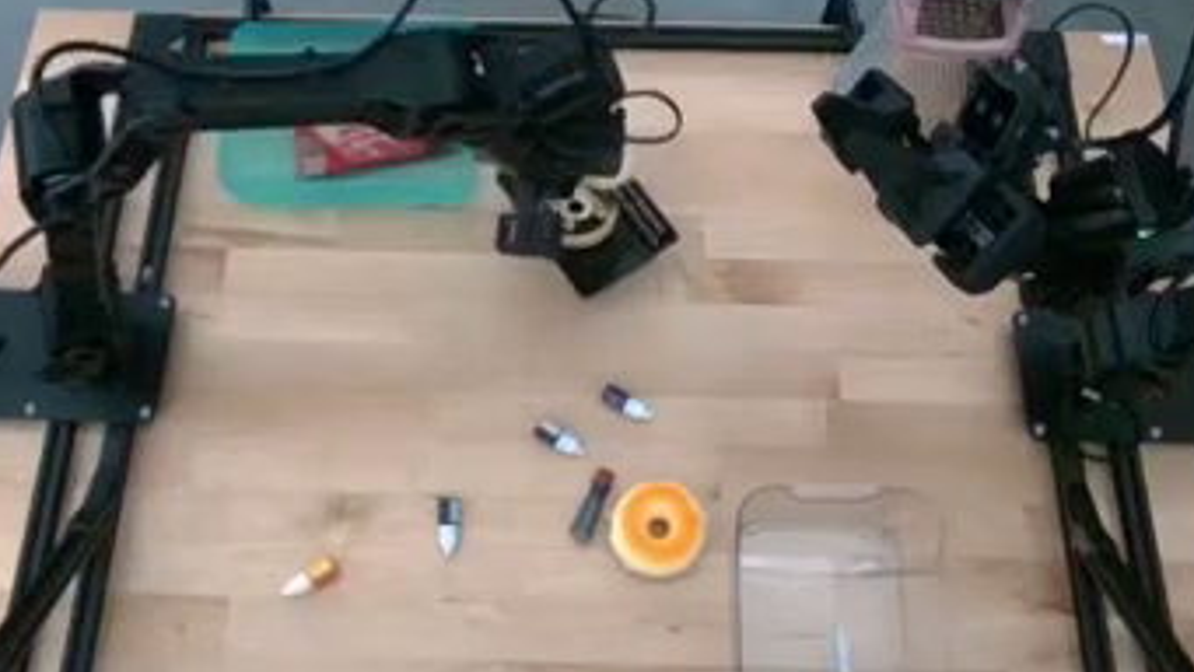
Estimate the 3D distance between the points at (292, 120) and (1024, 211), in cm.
45.7
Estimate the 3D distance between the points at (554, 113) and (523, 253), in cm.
14.2
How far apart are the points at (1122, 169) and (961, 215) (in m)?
0.11
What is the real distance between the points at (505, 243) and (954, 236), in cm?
38.5
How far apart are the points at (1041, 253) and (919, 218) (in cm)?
12.3
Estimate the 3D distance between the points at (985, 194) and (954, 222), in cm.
5.4
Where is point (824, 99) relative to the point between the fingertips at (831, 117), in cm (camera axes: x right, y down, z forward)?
0.0, -1.2, 2.0
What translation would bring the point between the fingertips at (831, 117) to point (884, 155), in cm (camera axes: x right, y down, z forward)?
2.6, 2.3, -1.7
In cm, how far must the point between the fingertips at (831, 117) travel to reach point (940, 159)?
6.7
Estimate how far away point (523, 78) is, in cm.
80.2
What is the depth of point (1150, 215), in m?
0.66
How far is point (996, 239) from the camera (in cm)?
61.6
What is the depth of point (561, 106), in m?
0.82
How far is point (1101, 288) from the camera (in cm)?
72.9
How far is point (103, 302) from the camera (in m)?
0.90
